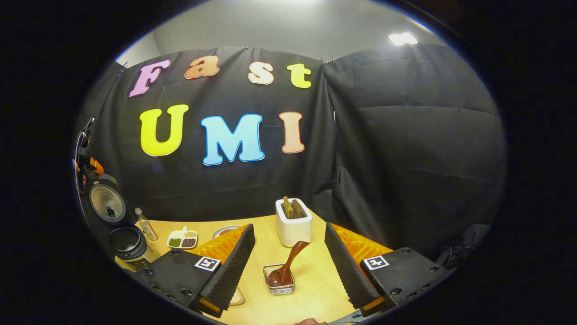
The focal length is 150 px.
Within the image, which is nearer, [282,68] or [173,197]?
[173,197]

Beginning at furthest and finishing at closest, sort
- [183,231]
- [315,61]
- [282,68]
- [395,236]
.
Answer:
[315,61]
[282,68]
[395,236]
[183,231]

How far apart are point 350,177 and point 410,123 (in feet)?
2.01

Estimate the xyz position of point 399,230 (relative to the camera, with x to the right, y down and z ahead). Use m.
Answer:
(0.676, 0.461, 0.598)

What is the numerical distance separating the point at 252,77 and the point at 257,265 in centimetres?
114.8

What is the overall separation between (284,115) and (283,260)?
91.2 centimetres

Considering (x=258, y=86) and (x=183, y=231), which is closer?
(x=183, y=231)

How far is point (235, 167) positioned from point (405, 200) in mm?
1012

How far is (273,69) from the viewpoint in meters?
0.87

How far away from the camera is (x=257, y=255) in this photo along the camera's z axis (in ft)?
1.45

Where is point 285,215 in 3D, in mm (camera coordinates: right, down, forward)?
(-11, 231, 530)

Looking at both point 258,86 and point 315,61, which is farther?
point 315,61

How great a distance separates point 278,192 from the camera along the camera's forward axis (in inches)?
36.84

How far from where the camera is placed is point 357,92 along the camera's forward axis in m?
0.84

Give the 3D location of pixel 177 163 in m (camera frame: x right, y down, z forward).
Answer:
(-0.619, 0.000, 0.641)

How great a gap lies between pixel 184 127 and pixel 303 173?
84.3cm

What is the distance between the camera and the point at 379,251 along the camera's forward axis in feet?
0.24

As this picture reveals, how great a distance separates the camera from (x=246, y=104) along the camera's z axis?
0.81 m

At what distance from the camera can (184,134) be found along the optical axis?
0.65 metres

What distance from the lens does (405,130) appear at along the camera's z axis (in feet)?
1.94

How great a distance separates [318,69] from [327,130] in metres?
0.69

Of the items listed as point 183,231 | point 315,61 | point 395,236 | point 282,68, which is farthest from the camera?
point 315,61

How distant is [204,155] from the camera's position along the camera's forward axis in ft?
2.35
